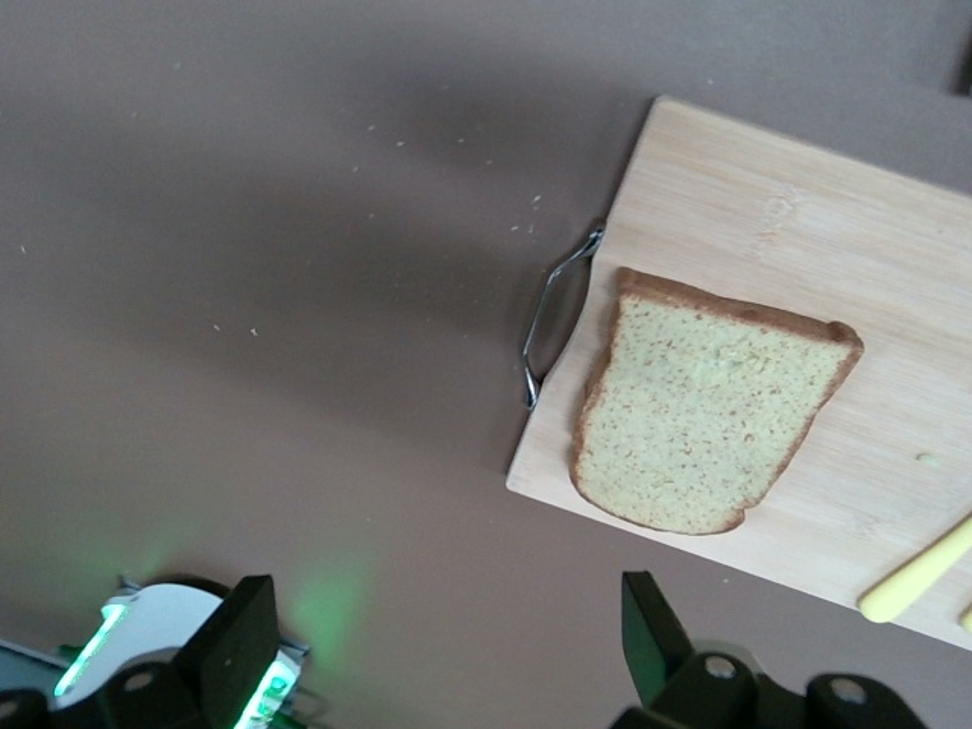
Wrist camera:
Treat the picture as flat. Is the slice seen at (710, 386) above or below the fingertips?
Above

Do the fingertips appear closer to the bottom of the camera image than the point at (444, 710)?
No

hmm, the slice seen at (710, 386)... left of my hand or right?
Right

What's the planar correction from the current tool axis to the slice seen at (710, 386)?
12.1 cm to the right and 3.5 cm up

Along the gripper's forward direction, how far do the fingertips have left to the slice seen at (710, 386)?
Roughly 13.1 cm

